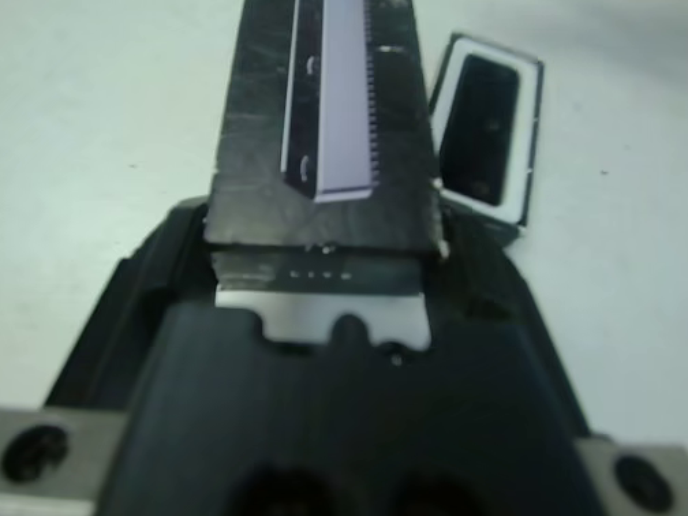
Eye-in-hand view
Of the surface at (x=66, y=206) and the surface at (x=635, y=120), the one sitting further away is the surface at (x=635, y=120).
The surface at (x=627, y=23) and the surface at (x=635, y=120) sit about 10.0 centimetres from each other.
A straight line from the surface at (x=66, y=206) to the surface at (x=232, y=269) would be 9.9 centimetres long.
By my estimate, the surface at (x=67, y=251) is 14.2 centimetres from the camera.
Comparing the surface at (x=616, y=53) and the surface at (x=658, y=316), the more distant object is the surface at (x=616, y=53).
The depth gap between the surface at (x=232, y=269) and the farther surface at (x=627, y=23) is 17.8 centimetres.
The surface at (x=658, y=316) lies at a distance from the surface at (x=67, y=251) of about 23.6 centimetres.
